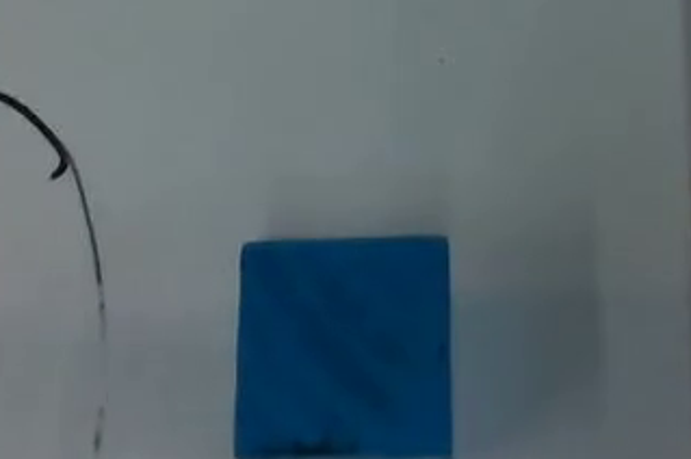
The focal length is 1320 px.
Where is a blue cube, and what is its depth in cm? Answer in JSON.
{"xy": [345, 353], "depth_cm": 30.0}
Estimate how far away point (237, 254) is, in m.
0.36
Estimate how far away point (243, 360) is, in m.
0.30
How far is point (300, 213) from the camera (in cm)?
36.8
